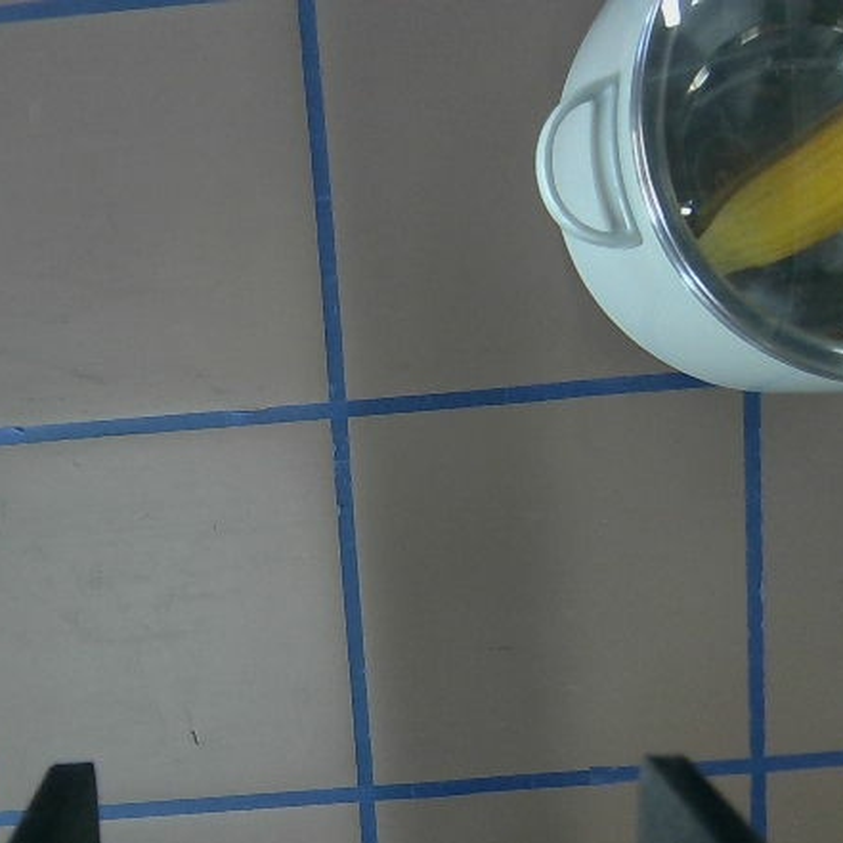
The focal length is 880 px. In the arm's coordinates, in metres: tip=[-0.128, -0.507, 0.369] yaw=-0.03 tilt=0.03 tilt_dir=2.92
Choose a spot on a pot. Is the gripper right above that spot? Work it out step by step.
Pot: at (670, 327)
Spot straight below the gripper: (331, 496)
Gap right in the image ≈ 0.163 m
Gap up in the image ≈ 0.093 m
Image right, in the arm's axes = (cos(yaw), sin(yaw)) = (cos(-0.03), sin(-0.03)) = (1.000, -0.030)
Image up, in the arm's axes = (-sin(yaw), cos(yaw)) = (0.030, 1.000)
Move = gap right * image right + gap up * image up = 0.163 * (1.000, -0.030) + 0.093 * (0.030, 1.000) = (0.166, 0.088) m
New position = tip + move = (-0.128, -0.507) + (0.166, 0.088) = (0.038, -0.419) m
Distance to move = sqrt(0.166^2 + 0.088^2) = 0.188 m
Lined up (within 0.02 m)? 0.188 >= 0.02, so no
